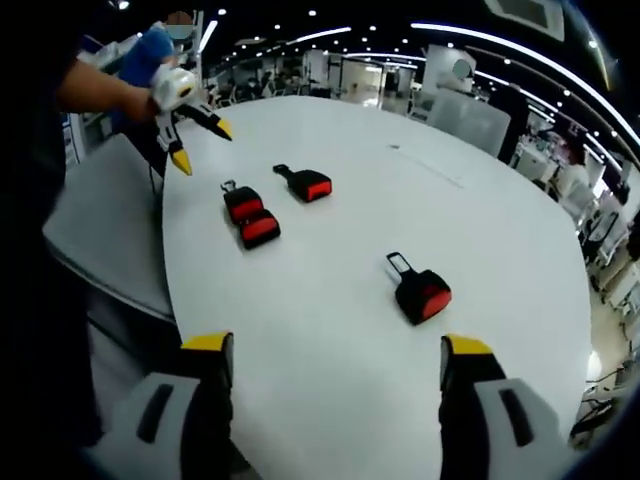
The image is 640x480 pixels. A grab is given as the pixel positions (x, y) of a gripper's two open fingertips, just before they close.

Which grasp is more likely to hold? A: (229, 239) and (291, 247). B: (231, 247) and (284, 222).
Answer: B

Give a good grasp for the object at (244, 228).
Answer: [[234, 230], [294, 235]]

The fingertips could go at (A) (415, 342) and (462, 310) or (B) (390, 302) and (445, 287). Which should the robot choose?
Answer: B

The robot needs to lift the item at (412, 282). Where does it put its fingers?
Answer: [[390, 273], [450, 317]]

